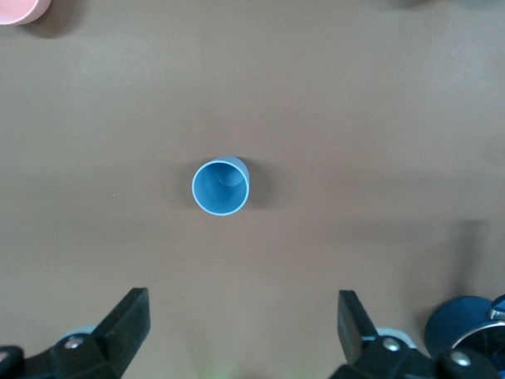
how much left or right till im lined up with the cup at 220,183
left: 0.064 m

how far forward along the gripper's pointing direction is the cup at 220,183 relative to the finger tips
around 0.376 m

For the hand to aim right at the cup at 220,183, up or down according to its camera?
up

